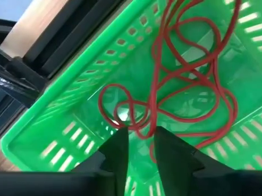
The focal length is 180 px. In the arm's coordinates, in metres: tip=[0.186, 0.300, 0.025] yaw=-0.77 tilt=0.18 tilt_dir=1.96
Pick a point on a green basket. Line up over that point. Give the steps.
Green basket: pixel (86, 118)
Spot straight below the gripper: (146, 118)
Gap right in the image ~ -0.046 m
Gap up in the image ~ -0.001 m
Image right, in the arm's axes = (cos(yaw), sin(yaw)) = (cos(-0.77), sin(-0.77)) = (0.718, -0.696)
Image up, in the arm's axes = (-sin(yaw), cos(yaw)) = (0.696, 0.718)
Move = gap right * image right + gap up * image up = -0.046 * (0.718, -0.696) + (-0.001) * (0.696, 0.718) = (-0.034, 0.031) m
Target = tip + move = (0.186, 0.300) + (-0.034, 0.031) = (0.152, 0.331) m
Distance to move = sqrt((-0.034)**2 + 0.031**2) = 0.046 m
Lined up before the move (within 0.02 m)? 0.046 >= 0.02, so no
